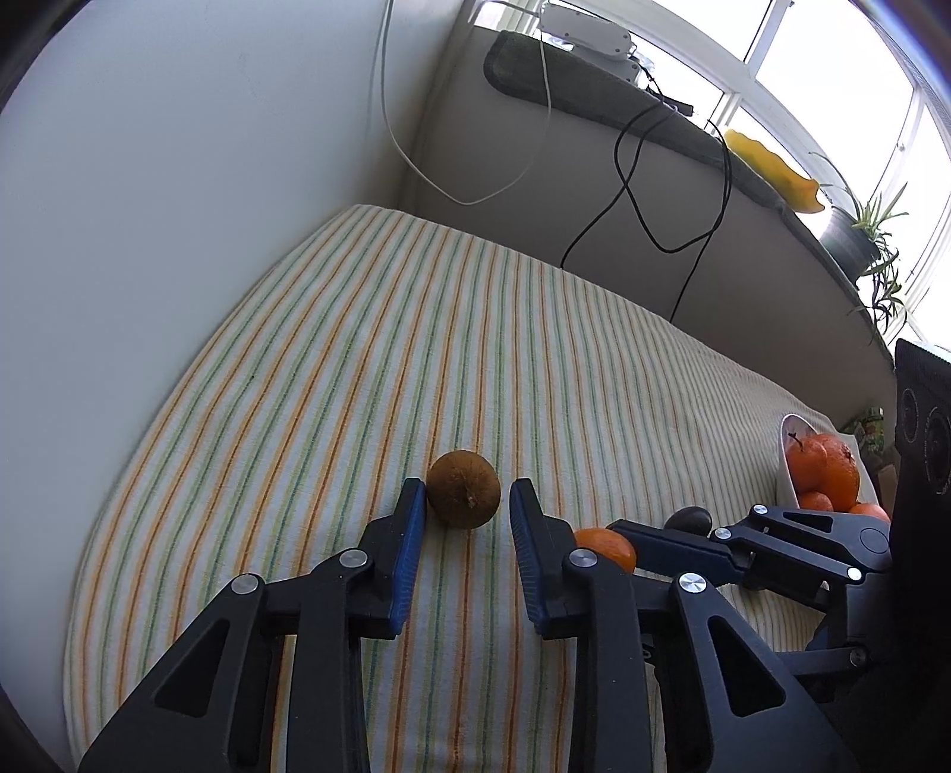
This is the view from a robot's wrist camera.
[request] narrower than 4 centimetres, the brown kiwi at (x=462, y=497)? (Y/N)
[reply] Y
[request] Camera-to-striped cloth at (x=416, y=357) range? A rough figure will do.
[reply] about 17 centimetres
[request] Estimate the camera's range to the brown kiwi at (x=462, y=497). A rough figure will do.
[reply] about 11 centimetres
